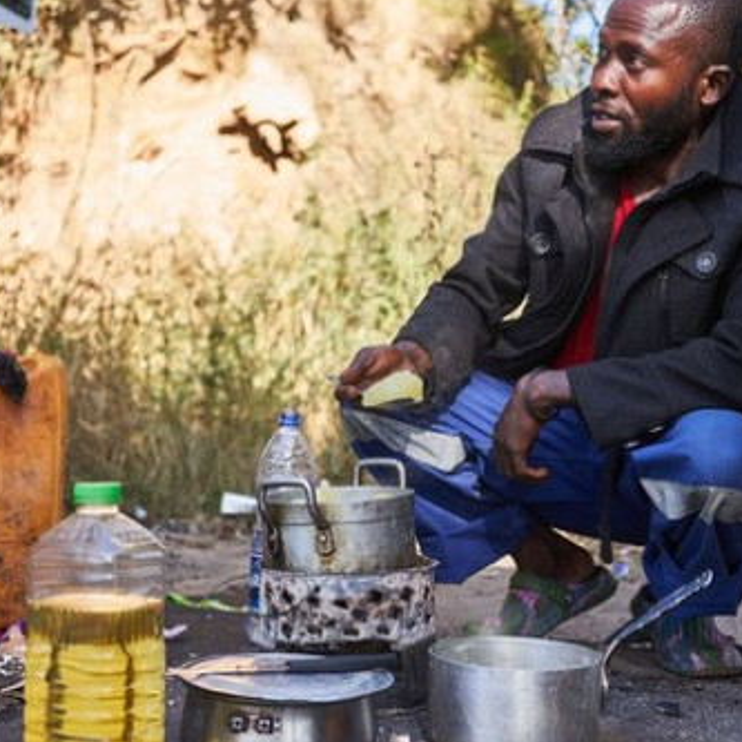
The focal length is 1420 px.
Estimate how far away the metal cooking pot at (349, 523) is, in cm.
276.8
